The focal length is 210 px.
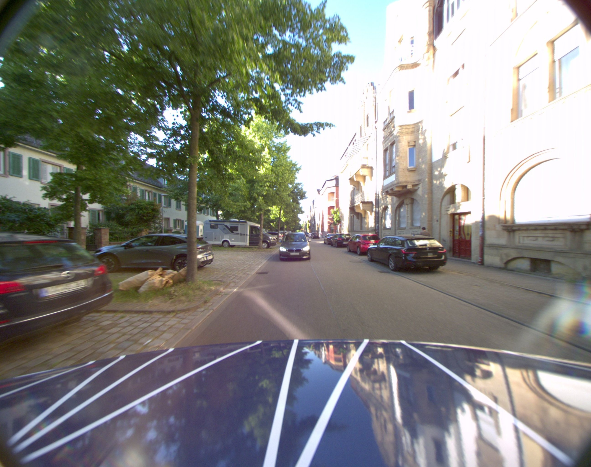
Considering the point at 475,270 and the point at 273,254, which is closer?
the point at 475,270

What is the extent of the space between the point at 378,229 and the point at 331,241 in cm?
733

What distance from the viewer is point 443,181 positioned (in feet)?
36.1

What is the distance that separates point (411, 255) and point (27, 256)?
9.04 meters

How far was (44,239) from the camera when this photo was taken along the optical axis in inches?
421

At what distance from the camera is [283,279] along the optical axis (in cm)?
749

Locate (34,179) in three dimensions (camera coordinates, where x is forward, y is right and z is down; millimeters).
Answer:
(12752, -16134, -3443)

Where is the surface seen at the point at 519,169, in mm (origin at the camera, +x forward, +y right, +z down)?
(7269, 7824, -2318)

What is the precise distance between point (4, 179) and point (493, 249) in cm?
2445

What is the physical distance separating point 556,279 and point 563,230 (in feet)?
4.84

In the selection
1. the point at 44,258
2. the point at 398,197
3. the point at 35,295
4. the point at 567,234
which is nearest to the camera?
the point at 35,295

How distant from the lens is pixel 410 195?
13.6 metres

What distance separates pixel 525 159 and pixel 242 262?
12.4 m

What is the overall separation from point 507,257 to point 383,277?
451 centimetres

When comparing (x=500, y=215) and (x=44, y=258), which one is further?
(x=500, y=215)

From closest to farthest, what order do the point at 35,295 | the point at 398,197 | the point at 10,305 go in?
the point at 10,305 → the point at 35,295 → the point at 398,197

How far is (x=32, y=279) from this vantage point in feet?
8.39

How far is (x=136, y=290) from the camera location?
4.83m

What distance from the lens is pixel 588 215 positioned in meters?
5.71

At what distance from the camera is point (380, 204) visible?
19.4 m

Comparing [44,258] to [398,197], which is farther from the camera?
[398,197]

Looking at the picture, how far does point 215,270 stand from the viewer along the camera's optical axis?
8975mm

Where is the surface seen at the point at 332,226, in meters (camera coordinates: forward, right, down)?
(53.03, 9.08, -2.49)
